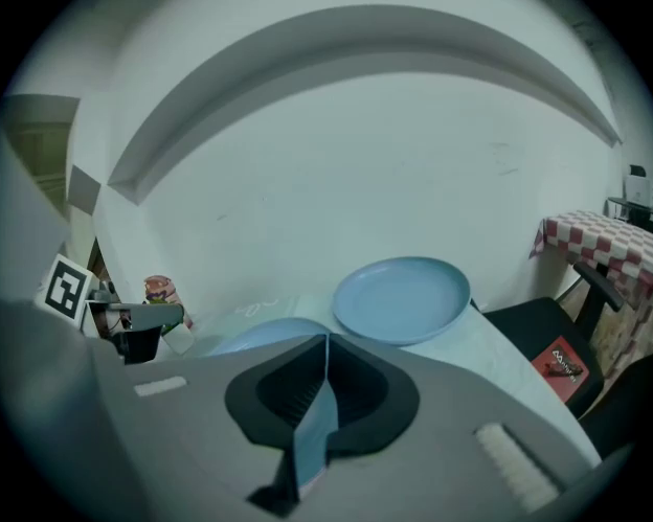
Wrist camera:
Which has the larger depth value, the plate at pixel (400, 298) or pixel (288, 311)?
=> pixel (288, 311)
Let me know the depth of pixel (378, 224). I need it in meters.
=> 0.451 m
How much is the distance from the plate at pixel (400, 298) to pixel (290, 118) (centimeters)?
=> 55.8 cm
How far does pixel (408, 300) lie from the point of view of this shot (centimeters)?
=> 27.5 cm
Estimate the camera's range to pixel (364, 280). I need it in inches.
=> 13.9 in
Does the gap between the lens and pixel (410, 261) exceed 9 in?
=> yes
